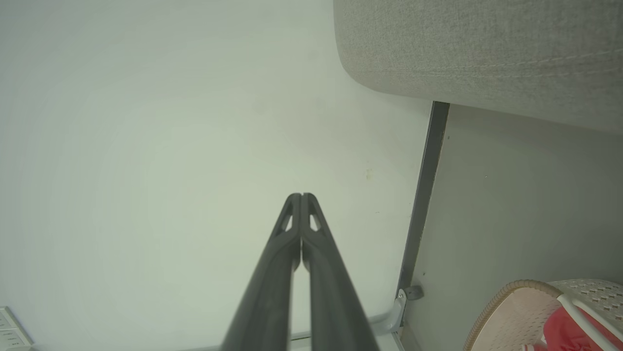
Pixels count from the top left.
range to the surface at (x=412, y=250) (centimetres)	83.4
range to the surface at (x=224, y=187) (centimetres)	60.8
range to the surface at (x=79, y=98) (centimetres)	44.3
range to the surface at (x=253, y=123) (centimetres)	55.2
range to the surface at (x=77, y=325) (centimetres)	69.5
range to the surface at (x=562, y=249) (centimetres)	39.6
